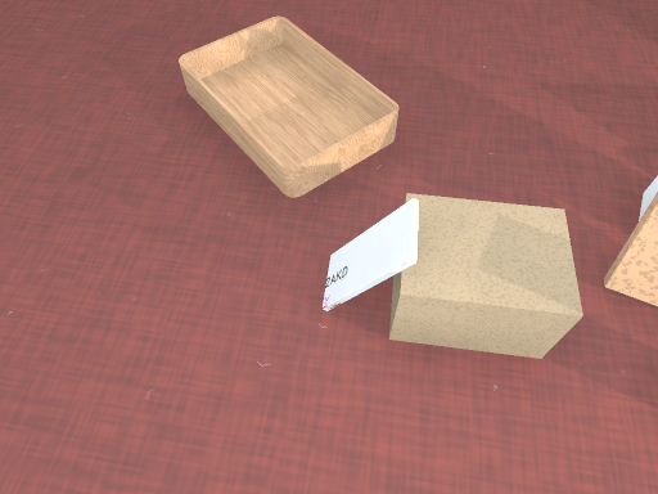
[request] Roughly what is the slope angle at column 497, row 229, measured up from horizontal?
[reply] 0 deg
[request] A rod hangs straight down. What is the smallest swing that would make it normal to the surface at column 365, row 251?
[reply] 56 deg
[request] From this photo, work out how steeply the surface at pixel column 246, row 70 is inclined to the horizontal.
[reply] 0 deg
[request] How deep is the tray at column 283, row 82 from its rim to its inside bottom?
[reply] 2.9 centimeters
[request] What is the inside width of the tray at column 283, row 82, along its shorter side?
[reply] 11.0 centimeters
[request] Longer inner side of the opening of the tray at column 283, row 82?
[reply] 17.3 centimeters
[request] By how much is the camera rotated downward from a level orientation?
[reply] 56 deg
